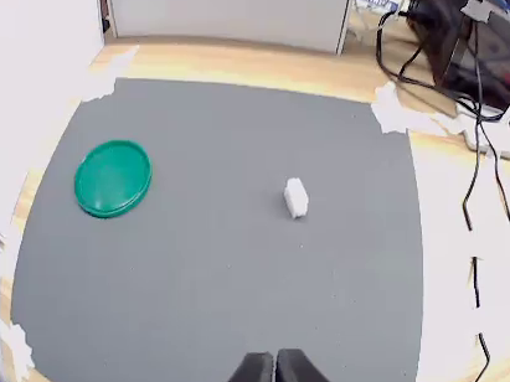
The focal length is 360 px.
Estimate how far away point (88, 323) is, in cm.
22.2
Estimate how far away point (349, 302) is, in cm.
25.4
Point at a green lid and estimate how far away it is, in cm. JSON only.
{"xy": [113, 175], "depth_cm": 30.7}
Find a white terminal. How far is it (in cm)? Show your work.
Location: (295, 195)
Opposite edges: (287, 179), (303, 214)
Size in pixels = sqrt((303 - 287)**2 + (214 - 179)**2) = 38 px
Actual size ~ 3.2 cm
Depth = focal length * actual size / size in pixels = 360 * 3.2 / 38 = 30.3 cm
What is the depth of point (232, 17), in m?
0.420
